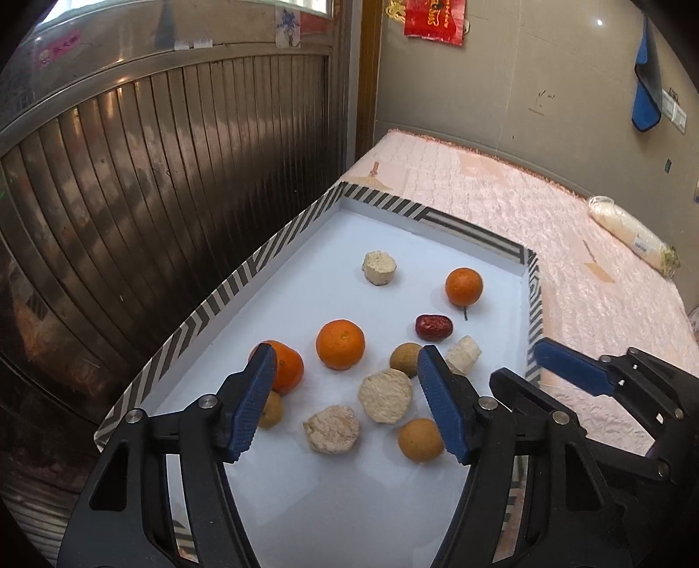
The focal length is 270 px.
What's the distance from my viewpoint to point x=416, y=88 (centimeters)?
About 59.2 cm.
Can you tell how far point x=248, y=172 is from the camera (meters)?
It's about 0.379 m away.
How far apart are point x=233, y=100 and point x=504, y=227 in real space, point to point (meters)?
About 0.408 m, straight-line.
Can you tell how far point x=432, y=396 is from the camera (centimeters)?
9.4 cm, roughly.
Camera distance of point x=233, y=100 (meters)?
About 0.280 m from the camera.
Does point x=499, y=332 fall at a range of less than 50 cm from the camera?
yes
